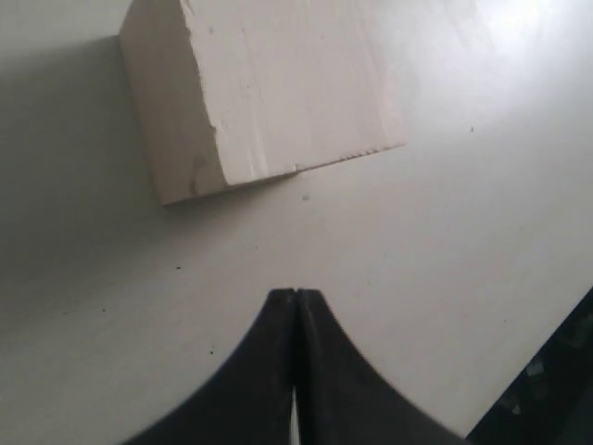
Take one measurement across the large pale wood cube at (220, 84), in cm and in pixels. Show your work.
Physical size: about 9.9 cm
Opposite edges: (137, 106), (373, 46)
Apparent size = sqrt((373 - 137)^2 + (106 - 46)^2) = 244 px
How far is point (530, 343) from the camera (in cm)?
32.9
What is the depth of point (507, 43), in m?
0.350
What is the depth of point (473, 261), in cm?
30.8
